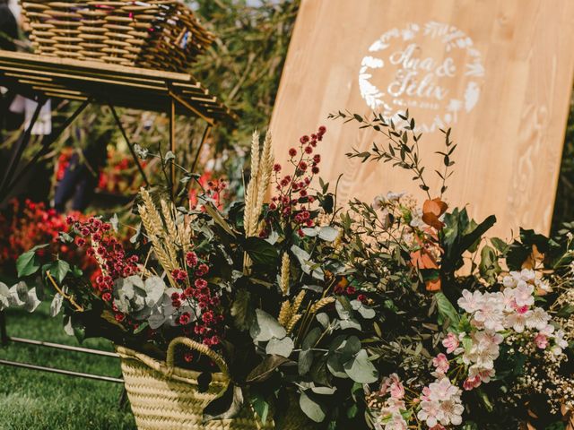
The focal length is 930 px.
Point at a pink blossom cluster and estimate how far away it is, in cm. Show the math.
Pixel: (500, 322)
Opposite edges: (460, 358), (548, 288)
Apparent size = √((548 − 460)² + (358 − 288)²) = 112 px
True size ≈ 16.1 cm
Depth = focal length × true size ÷ apparent size = 930 × 16.1 ÷ 112 = 133.7 cm
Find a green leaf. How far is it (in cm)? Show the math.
Pixel: (265, 368)
Opposite edges: (247, 381), (283, 356)
Apparent size = √((283 − 247)² + (381 − 356)²) = 44 px
True size ≈ 6.3 cm
Depth = focal length × true size ÷ apparent size = 930 × 6.3 ÷ 44 = 133.2 cm
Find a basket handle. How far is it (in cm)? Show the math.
Pixel: (195, 348)
Opposite edges: (169, 345), (226, 365)
Apparent size = √((226 − 169)² + (365 − 345)²) = 60 px
True size ≈ 8.6 cm
Depth = focal length × true size ÷ apparent size = 930 × 8.6 ÷ 60 = 133.3 cm
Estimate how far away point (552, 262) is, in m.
1.471
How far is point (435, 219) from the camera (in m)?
1.451
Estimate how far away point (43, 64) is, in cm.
182.4
